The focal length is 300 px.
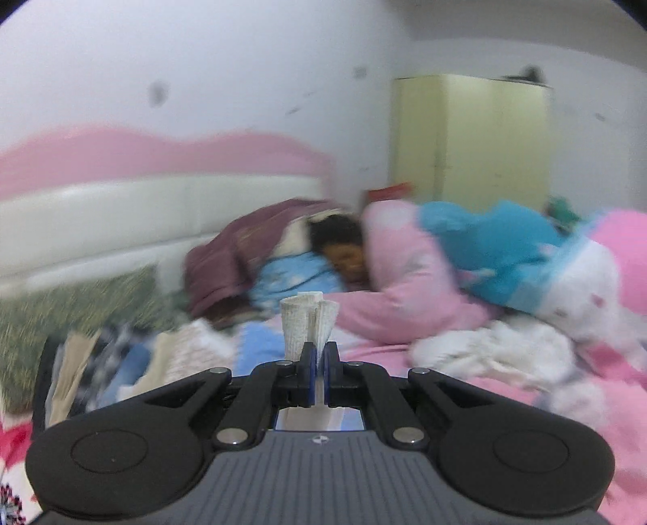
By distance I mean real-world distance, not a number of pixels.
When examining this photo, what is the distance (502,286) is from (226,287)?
0.639 metres

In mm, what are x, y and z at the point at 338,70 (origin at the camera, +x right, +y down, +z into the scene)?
(84, -1086, 1313)

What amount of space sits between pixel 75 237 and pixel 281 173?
763 mm

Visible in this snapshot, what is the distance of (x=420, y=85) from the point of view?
1618 millimetres

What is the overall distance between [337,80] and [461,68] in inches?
46.61

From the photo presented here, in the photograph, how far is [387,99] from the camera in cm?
171.5

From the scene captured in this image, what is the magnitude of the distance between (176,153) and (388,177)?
1.478m

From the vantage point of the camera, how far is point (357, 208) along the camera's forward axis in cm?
172.7

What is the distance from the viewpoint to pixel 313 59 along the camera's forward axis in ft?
3.818

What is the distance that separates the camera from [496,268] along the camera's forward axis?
591 mm

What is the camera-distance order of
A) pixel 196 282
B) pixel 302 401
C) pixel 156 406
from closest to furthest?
pixel 156 406, pixel 302 401, pixel 196 282

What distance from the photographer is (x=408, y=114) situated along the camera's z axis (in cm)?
172.5

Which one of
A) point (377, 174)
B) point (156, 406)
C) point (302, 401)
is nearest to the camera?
point (156, 406)

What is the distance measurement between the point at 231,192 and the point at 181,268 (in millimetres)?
297

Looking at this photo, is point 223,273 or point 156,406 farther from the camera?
point 223,273

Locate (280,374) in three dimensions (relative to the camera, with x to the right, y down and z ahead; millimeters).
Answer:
(-13, 30, 90)

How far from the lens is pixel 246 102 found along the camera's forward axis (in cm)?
97.8

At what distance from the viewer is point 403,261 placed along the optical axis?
682mm

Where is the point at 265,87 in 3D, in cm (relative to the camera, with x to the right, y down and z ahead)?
(-22.6, -76.4, 101.9)

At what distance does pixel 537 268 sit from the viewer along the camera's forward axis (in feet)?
1.697

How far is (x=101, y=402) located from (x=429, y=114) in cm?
204.3

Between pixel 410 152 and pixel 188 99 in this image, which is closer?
pixel 188 99

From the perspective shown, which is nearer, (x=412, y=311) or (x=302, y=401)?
(x=302, y=401)
